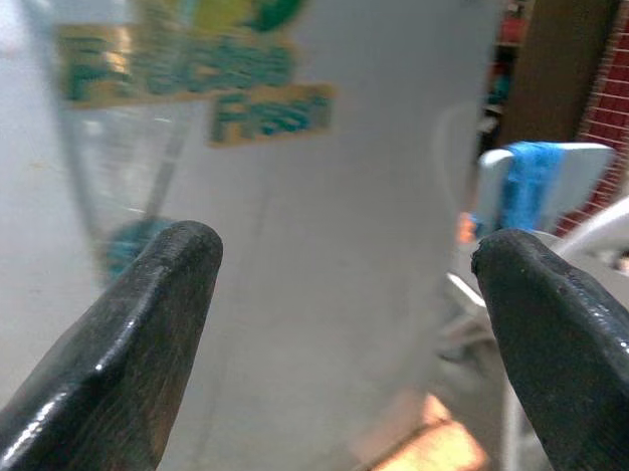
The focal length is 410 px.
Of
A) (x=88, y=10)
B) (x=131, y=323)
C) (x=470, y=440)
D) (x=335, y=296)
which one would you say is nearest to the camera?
(x=131, y=323)

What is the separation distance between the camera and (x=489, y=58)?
0.419 m

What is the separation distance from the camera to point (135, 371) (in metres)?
0.061

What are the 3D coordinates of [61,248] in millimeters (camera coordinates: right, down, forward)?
(-162, 8, 260)

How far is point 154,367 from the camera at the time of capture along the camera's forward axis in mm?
66

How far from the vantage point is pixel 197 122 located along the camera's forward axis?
0.270 m

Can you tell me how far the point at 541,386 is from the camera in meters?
0.075

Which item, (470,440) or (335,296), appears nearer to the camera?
(335,296)

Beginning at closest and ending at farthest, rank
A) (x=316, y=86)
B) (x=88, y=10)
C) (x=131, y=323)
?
(x=131, y=323) < (x=88, y=10) < (x=316, y=86)

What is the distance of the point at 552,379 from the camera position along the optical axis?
2.85 inches

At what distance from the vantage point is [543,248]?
0.085 metres

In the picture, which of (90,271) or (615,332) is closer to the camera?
(615,332)

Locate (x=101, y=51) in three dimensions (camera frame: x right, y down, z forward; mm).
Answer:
(-120, -104, 227)

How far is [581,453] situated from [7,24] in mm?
280

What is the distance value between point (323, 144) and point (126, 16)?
0.541 ft

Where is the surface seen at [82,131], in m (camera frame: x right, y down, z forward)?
(-0.137, -0.062, 0.239)

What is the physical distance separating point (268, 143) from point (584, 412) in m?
0.273

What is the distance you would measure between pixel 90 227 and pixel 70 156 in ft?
0.156

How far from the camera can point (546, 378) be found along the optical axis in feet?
0.243

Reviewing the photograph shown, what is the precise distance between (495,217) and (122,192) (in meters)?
0.842

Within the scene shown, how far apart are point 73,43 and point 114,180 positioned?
0.080m

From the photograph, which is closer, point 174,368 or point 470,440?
point 174,368

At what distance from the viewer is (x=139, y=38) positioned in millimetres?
233
